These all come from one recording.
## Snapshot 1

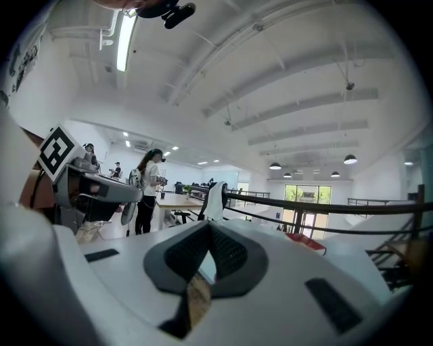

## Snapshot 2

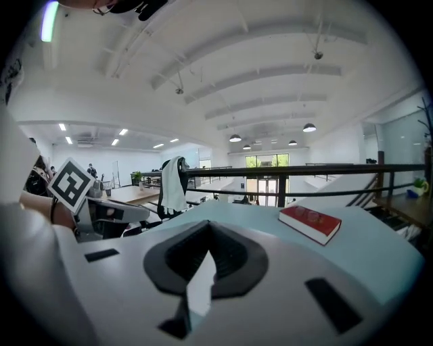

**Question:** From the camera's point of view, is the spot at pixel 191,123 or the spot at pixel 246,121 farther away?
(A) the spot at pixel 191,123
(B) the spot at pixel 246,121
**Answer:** B

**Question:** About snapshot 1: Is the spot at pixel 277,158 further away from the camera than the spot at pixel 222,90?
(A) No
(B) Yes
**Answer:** B

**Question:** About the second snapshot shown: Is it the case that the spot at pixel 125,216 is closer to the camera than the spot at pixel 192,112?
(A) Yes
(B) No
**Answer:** A

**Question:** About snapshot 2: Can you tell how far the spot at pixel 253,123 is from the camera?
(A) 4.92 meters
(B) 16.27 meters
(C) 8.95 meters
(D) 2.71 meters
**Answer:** A

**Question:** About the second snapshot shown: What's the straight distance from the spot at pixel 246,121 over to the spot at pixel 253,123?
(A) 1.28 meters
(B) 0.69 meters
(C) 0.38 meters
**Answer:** C

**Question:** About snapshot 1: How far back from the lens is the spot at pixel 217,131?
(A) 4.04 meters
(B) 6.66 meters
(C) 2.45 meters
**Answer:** A

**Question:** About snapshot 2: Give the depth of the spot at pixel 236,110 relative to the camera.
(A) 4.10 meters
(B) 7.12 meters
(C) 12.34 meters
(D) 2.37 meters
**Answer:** A

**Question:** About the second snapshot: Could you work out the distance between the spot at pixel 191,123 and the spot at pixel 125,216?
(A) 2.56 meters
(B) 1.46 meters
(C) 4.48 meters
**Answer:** C

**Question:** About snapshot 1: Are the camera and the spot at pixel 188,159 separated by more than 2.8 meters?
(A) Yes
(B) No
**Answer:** A

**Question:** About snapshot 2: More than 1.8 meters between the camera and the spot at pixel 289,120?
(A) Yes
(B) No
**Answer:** A

